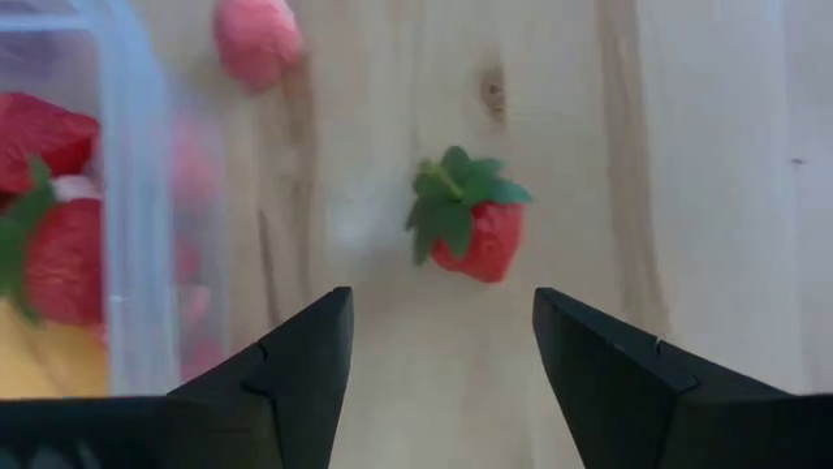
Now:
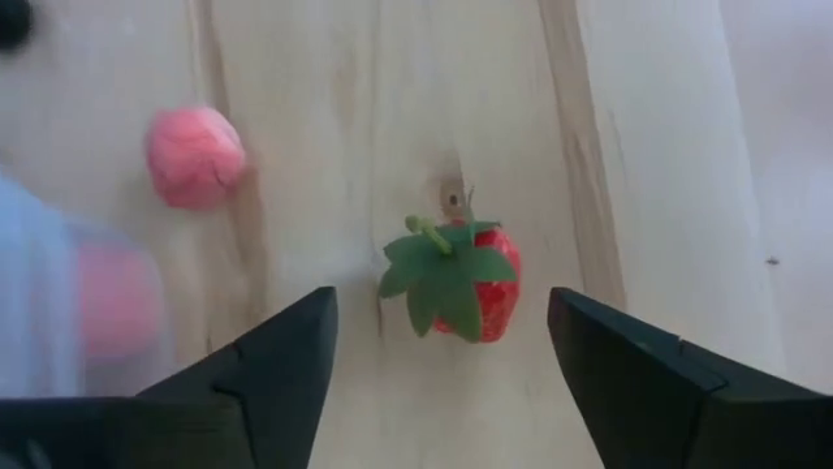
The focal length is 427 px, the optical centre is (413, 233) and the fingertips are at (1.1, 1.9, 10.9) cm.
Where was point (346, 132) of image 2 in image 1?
[397, 28]
